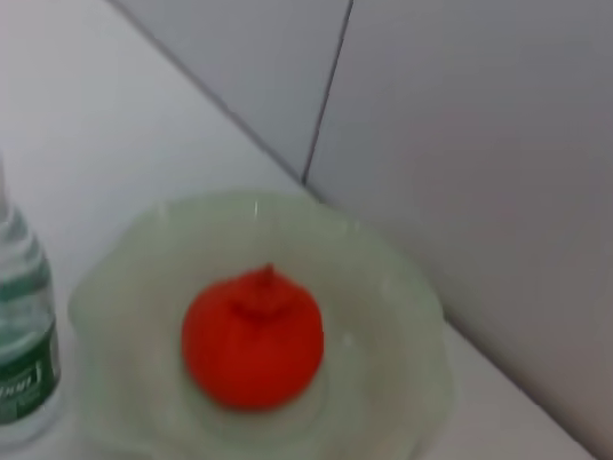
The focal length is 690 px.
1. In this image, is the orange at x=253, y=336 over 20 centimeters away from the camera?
yes
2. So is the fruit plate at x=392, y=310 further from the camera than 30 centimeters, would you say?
yes
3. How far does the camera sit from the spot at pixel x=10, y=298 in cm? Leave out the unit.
30.3
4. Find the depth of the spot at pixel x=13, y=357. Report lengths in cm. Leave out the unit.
32.1
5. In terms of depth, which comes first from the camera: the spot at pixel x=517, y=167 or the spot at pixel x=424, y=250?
spot at pixel x=517, y=167
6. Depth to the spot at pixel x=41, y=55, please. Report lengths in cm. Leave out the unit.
62.0
